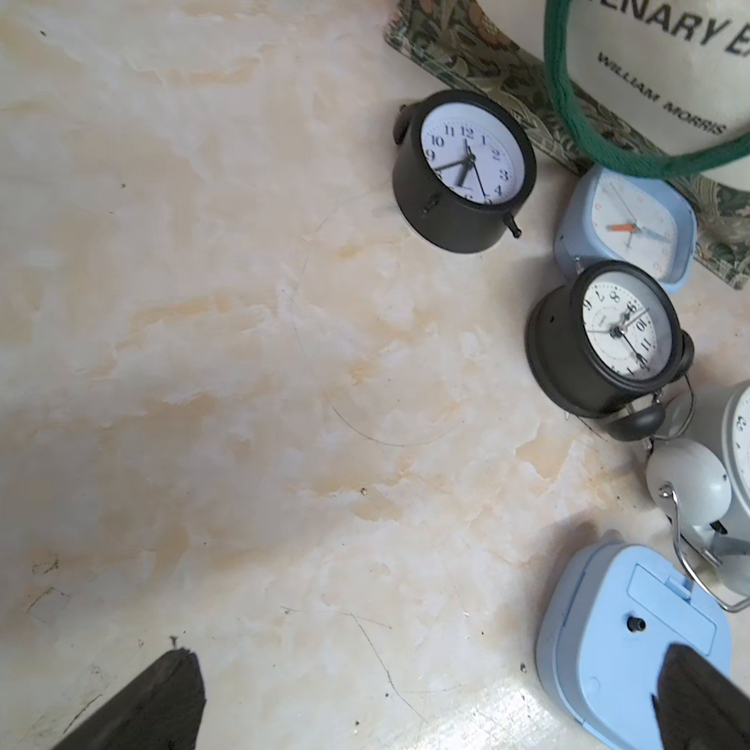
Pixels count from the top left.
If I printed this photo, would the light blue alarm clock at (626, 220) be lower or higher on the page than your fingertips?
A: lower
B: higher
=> B
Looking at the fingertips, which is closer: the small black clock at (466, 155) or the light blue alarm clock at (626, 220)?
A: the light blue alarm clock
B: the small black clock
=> B
